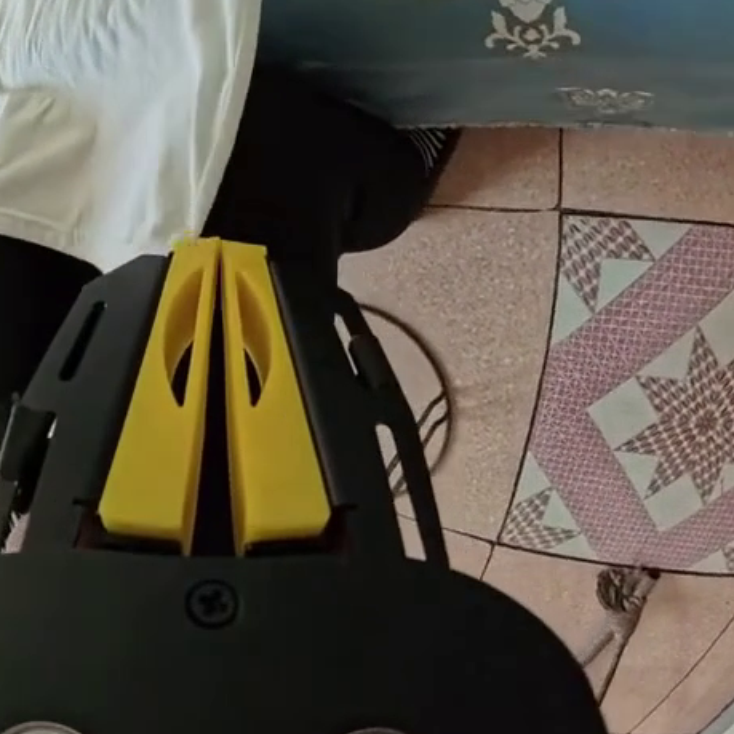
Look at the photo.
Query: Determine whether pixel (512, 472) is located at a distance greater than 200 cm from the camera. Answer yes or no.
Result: No.
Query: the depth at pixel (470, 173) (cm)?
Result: 74.0 cm.
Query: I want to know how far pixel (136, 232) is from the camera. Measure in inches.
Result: 11.9 in.
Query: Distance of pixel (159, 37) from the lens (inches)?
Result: 9.6 in.
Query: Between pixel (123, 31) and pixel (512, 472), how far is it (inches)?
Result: 37.1 in.
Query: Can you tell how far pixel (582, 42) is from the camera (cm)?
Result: 21.5 cm.
